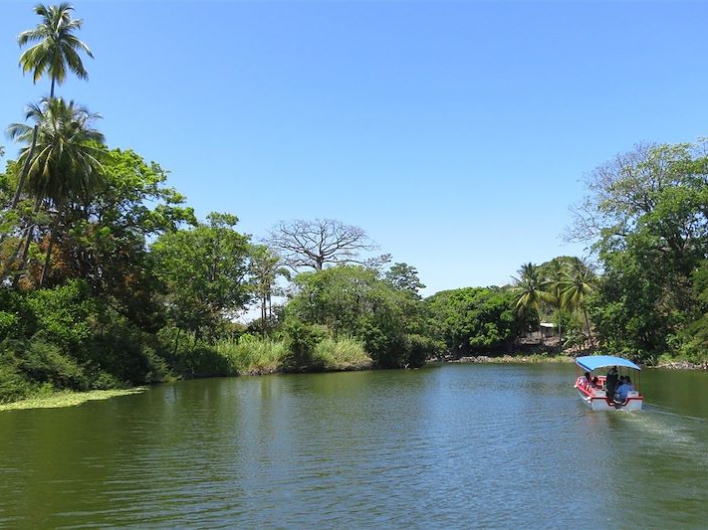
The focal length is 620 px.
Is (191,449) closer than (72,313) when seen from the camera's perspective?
Yes

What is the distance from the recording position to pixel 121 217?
1443 inches

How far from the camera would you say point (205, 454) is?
15379 mm

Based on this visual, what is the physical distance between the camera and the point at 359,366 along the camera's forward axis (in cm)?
5453

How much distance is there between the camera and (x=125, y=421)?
68.1 feet

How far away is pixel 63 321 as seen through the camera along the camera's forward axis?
3086 centimetres

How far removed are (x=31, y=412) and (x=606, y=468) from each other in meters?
19.7

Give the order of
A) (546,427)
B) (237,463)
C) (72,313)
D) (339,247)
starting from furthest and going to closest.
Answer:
(339,247), (72,313), (546,427), (237,463)

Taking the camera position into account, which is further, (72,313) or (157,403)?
(72,313)

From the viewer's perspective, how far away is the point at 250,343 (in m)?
47.9

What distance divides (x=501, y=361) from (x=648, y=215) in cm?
2897

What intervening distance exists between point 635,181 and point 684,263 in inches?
321

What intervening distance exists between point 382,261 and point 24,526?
54470mm

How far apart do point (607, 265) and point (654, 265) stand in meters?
3.83

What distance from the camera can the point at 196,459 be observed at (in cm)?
1480

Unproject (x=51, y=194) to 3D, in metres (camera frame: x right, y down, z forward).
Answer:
(-15.87, -3.70, 32.24)

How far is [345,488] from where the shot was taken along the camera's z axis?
12226 millimetres

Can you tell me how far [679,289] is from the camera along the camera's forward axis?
54055 mm

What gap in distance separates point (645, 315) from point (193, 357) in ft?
127

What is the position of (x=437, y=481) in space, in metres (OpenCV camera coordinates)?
(1.74, 4.53, 12.82)

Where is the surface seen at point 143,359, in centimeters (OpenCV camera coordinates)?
(-1284, 578, 3758)

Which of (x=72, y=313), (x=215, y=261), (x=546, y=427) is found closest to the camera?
(x=546, y=427)

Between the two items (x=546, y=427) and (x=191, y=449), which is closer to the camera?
(x=191, y=449)
